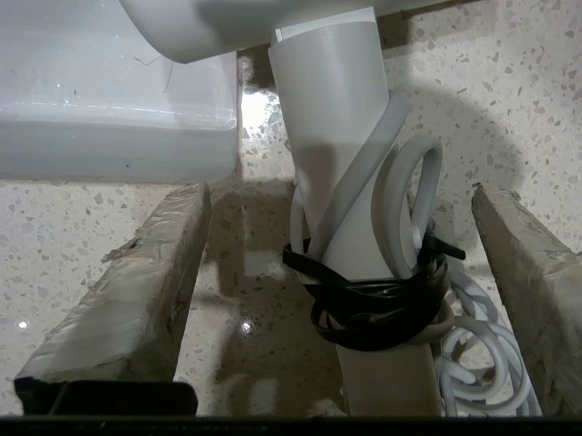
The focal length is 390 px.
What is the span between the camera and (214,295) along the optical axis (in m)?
0.18

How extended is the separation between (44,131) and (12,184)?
0.395 feet

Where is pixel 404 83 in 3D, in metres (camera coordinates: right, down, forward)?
(0.048, -0.057, 0.162)

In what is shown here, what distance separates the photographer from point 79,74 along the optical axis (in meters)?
0.28

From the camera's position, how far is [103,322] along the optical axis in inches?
2.95

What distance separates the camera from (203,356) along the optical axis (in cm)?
19.0

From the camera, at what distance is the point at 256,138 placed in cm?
16.8

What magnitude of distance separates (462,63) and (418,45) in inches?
0.81

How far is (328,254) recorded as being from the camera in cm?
12.2

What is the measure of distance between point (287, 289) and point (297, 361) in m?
0.04

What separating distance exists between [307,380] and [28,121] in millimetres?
259

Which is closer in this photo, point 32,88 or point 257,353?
point 257,353

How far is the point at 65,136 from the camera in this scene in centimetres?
26.2

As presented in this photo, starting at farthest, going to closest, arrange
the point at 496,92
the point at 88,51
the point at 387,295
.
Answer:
1. the point at 88,51
2. the point at 496,92
3. the point at 387,295

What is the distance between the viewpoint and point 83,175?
0.595 feet

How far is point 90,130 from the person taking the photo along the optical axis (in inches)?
10.71

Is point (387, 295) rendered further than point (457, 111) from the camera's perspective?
No

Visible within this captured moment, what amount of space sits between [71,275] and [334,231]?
131 mm

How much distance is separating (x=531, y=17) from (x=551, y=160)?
61 millimetres

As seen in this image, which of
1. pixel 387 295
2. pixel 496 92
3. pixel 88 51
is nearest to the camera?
pixel 387 295

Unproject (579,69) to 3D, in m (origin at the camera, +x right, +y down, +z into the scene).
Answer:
(0.123, -0.063, 0.159)

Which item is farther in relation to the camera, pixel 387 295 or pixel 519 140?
pixel 519 140

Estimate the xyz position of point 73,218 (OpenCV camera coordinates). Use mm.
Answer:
(-96, 0, 176)
